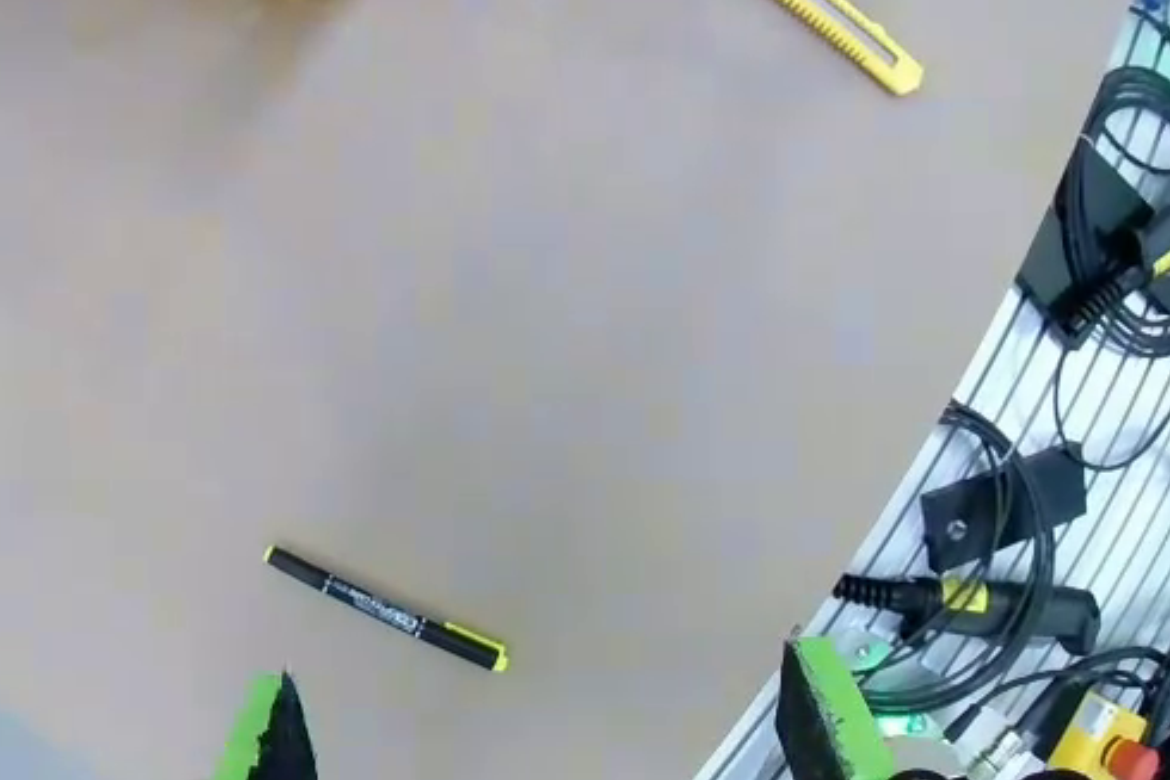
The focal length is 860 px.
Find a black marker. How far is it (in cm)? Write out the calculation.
Location: (440, 635)
Edges: (266, 558), (507, 662)
Size in the image = √((507 − 266)² + (662 − 558)²) = 262 px
Actual size ≈ 13.2 cm
Distance = focal length × actual size / size in the image = 860 × 13.2 / 262 = 43.3 cm
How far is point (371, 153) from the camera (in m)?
0.399
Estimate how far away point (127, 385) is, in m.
0.412
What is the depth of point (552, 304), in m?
0.410
